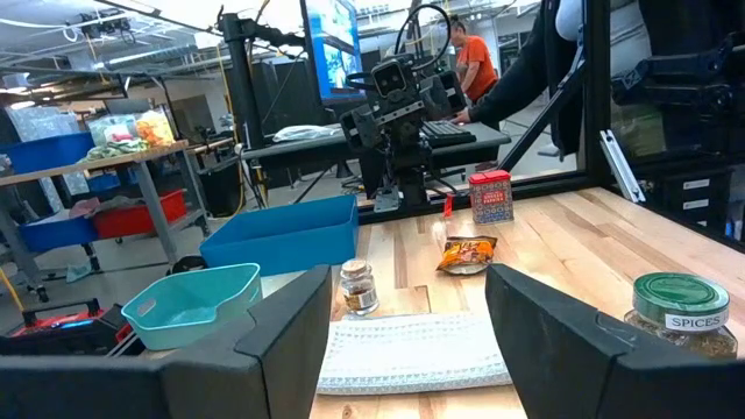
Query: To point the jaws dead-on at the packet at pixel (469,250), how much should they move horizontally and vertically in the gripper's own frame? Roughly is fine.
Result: Go 12 cm right and 18 cm down.
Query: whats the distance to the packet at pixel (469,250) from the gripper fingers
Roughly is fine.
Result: Approximately 45 cm.
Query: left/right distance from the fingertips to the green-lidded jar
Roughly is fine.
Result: About 16 cm right.
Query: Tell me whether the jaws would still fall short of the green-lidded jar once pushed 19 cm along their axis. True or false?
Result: False
